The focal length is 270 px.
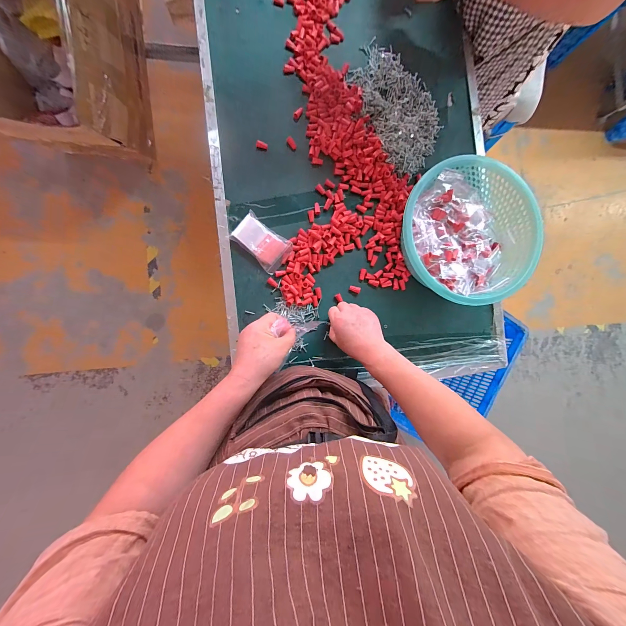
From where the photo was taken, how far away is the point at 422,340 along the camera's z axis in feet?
1.942

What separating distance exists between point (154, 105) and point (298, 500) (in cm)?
156.6

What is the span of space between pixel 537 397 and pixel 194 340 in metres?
1.843

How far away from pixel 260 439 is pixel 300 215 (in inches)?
16.78

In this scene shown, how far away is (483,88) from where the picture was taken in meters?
0.708

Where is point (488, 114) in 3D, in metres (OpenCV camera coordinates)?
(0.512, -0.578, 0.784)

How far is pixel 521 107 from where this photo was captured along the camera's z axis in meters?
0.940

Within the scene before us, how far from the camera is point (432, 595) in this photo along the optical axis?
0.482 feet

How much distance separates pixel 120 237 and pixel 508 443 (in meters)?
1.487

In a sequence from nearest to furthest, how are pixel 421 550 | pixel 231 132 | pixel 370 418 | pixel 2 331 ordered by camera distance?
1. pixel 421 550
2. pixel 370 418
3. pixel 231 132
4. pixel 2 331

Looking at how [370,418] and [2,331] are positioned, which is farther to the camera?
[2,331]

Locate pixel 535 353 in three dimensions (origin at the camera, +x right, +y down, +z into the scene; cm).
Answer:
(125.4, 22.8, 152.0)

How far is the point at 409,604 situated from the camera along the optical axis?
5.71 inches

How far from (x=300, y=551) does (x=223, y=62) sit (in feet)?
2.543

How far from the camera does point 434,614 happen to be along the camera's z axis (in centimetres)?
14.0

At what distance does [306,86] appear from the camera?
560 millimetres

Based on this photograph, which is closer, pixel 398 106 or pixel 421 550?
pixel 421 550

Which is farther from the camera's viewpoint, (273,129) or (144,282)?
(144,282)

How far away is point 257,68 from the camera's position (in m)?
0.554

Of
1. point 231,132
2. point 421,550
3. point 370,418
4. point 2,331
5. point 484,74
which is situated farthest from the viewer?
point 2,331

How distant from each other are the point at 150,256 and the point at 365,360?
117.9cm

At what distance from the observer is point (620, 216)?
1.549m

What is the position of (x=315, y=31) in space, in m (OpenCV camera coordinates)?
(0.006, -0.583, 0.556)
